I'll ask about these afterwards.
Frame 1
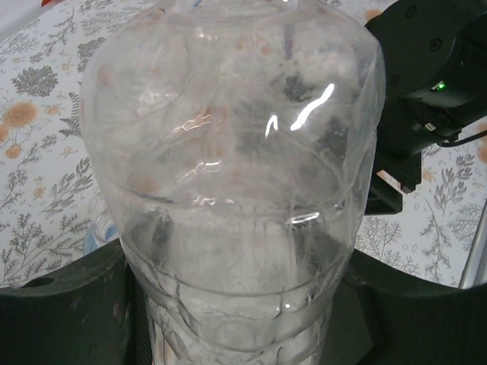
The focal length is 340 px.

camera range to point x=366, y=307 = 6 centimeters
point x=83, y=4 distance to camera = 54 centimeters
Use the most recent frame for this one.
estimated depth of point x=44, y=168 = 41 centimeters
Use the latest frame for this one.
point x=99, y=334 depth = 7 centimeters
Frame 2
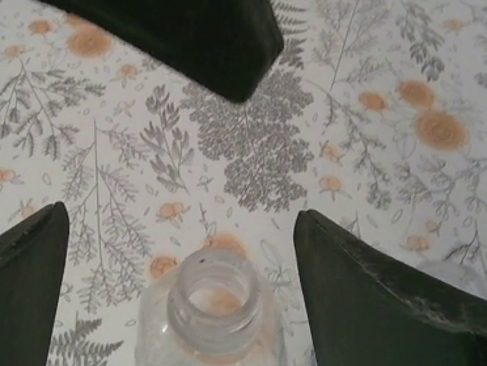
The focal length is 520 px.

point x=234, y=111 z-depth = 42 centimeters
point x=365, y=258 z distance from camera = 11 centimeters
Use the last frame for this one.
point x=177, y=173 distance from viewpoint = 38 centimeters
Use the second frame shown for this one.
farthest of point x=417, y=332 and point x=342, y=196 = Point x=342, y=196
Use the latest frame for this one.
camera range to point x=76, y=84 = 42 centimeters
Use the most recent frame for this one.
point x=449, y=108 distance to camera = 43 centimeters
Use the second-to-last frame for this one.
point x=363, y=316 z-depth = 7 centimeters
